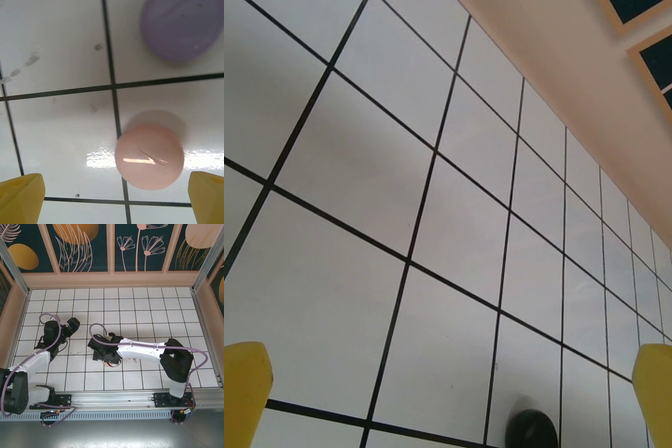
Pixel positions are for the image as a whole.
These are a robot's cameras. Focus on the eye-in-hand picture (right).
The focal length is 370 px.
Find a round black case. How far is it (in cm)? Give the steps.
Pixel: (531, 428)
Edge pixels: (506, 428), (554, 428)
Span in the image = 554 - 506 = 48 px
Real span ~ 3.8 cm
Distance from the camera = focal length * real span / span in the image = 370 * 3.8 / 48 = 29.3 cm
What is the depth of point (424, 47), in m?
0.327
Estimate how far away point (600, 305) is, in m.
0.444
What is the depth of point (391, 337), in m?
0.227
